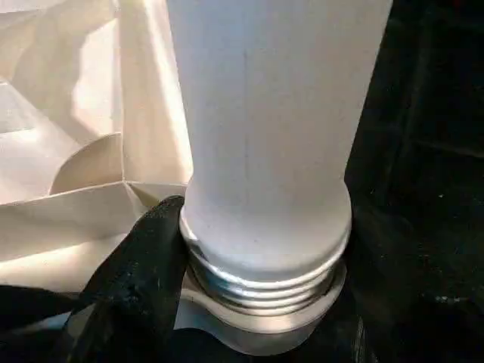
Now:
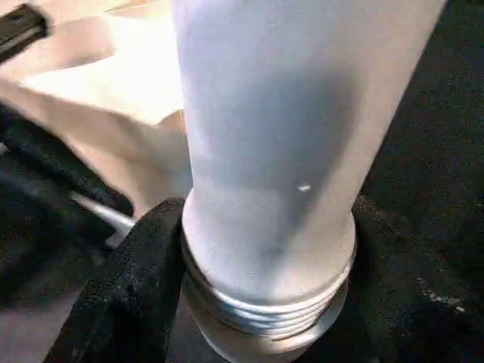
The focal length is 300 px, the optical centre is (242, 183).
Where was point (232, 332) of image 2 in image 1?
on the gripper
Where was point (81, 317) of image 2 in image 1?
on the gripper
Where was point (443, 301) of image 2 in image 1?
on the gripper
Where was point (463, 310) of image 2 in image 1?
on the gripper
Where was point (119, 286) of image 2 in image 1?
on the gripper
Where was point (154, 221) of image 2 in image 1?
on the gripper
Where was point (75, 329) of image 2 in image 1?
on the gripper
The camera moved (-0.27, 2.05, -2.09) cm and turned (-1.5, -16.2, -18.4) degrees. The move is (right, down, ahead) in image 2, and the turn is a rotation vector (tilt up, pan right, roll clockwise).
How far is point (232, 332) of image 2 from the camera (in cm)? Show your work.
In image 1: it moves with the camera, so can't triangulate
Depth ~ 8.5 cm
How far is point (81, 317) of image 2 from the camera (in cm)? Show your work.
In image 1: it moves with the camera, so can't triangulate
Depth ~ 5.6 cm
